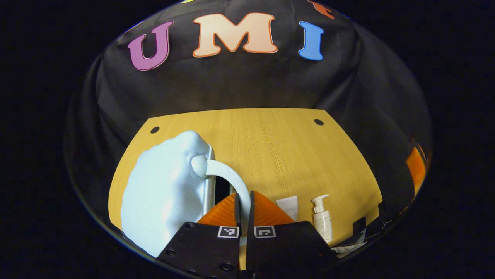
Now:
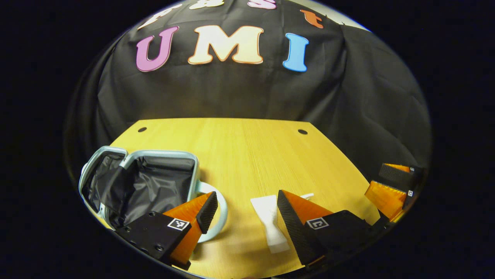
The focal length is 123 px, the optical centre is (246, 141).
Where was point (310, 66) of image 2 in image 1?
[326, 56]
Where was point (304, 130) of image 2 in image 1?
[320, 120]
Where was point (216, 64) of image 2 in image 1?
[225, 56]
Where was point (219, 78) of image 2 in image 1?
[230, 70]
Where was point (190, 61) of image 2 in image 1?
[195, 54]
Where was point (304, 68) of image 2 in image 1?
[320, 57]
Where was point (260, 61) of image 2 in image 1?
[275, 50]
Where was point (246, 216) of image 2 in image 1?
hidden
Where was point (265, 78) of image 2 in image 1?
[280, 68]
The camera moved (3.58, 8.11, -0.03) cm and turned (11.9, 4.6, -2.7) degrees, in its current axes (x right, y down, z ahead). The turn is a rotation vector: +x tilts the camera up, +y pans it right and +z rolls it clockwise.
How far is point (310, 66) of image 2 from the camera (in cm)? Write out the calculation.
Same point in image 1: (326, 56)
Lens distortion: too large to triangulate
Depth ≈ 49.9 cm
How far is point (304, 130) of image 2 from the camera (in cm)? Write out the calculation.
Same point in image 1: (320, 120)
Lens distortion: too large to triangulate
Depth ≈ 57.0 cm
